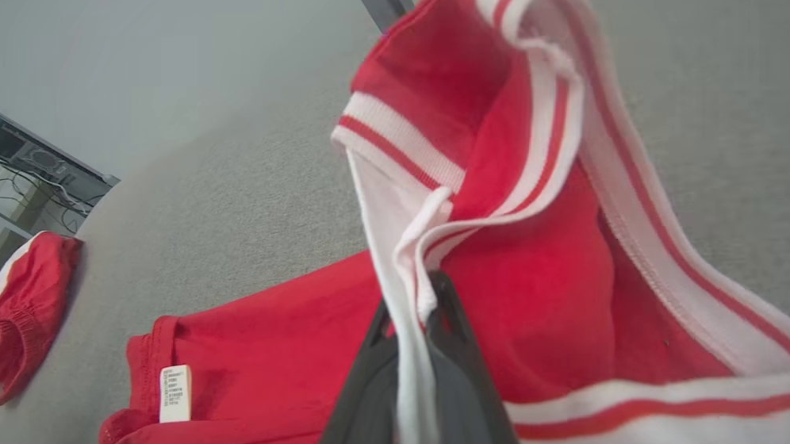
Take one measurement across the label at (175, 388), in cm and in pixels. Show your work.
True size ≈ 3.1 cm
Edges: (174, 421), (176, 365)
Apparent size = √((176 − 174)² + (421 − 365)²) = 56 px
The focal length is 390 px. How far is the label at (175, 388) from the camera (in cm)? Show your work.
Distance = focal length × true size ÷ apparent size = 390 × 3.1 ÷ 56 = 21.6 cm
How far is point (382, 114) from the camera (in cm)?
11.0
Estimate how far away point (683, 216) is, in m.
0.163
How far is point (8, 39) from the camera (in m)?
0.716
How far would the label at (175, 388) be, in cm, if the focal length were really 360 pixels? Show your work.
Distance = focal length × true size ÷ apparent size = 360 × 3.1 ÷ 56 = 19.9 cm
